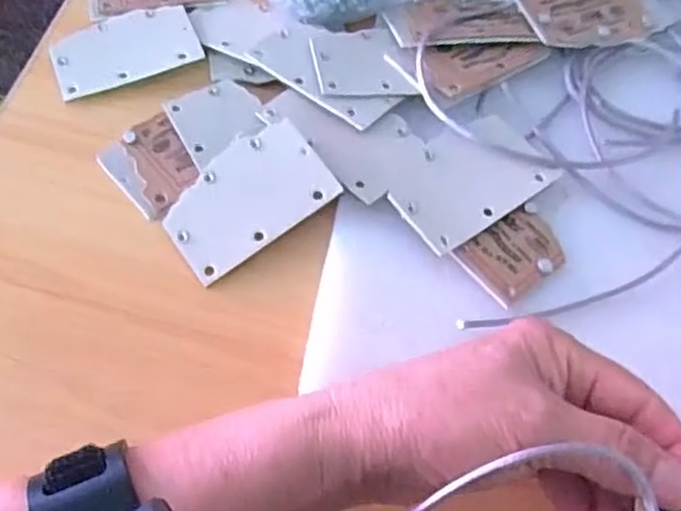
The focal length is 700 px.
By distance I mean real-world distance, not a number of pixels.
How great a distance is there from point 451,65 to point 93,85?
0.670 ft

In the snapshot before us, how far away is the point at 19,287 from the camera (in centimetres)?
33.5

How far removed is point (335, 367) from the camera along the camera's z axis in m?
0.320

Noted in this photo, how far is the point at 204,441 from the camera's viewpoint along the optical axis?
24.1cm

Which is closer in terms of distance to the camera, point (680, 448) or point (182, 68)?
point (680, 448)

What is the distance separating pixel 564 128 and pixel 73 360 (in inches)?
11.21

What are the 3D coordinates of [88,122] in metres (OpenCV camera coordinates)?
(-0.142, -0.075, 0.385)

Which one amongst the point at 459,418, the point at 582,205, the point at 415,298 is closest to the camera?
the point at 459,418

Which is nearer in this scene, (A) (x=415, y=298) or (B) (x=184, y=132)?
(A) (x=415, y=298)

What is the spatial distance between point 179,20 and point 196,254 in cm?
16.6

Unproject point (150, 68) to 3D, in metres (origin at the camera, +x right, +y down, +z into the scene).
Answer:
(-0.112, -0.110, 0.408)

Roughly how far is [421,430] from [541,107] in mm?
232

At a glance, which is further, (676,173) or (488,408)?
(676,173)

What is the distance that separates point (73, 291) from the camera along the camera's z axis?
33.7cm

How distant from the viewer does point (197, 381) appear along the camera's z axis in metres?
0.321

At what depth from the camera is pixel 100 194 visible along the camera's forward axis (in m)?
0.363

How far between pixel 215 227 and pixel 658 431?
0.697ft

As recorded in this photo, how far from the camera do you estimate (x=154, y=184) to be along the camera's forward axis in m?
0.368

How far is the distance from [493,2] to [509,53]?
0.045 meters

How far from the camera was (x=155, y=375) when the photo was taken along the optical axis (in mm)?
321

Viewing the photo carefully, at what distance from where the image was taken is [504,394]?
240 millimetres

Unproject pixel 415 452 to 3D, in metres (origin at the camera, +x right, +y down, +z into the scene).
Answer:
(0.025, 0.067, 0.237)

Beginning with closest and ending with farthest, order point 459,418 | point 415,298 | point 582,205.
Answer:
point 459,418 < point 415,298 < point 582,205
